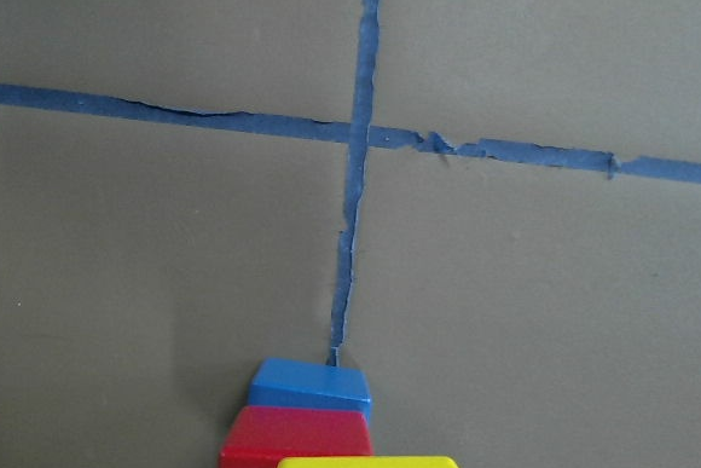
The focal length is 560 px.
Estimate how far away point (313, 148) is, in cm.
27.2
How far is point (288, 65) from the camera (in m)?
0.271
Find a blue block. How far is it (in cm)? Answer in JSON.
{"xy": [284, 382], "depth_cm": 23.4}
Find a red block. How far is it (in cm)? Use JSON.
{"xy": [267, 434], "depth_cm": 19.3}
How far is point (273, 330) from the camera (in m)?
0.274
